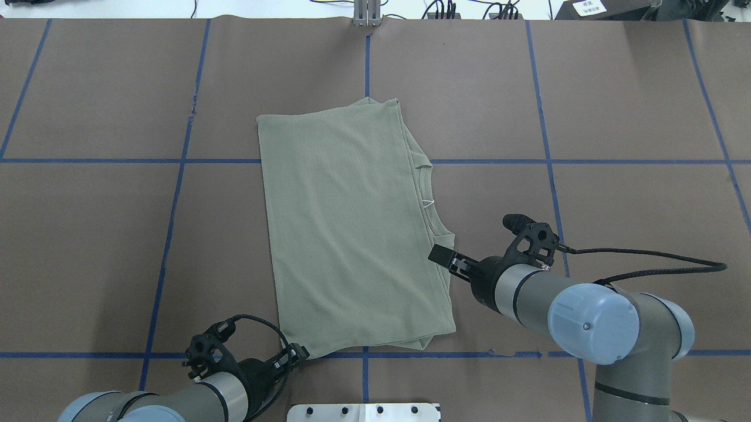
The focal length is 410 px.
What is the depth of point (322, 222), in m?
0.834
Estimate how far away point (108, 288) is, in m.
0.791
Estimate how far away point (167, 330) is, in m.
0.766
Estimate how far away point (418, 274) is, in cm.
81.3
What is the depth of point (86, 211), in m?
0.853
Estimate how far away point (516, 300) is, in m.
0.490
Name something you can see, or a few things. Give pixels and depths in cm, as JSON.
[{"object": "green long-sleeve shirt", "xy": [354, 228], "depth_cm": 83.2}, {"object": "aluminium frame post", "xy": [367, 13], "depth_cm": 99.3}]
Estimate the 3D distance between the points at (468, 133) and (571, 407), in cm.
58.0
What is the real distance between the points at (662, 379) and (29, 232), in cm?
109.0
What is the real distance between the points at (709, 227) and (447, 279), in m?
0.563
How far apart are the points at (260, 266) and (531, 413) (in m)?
0.571
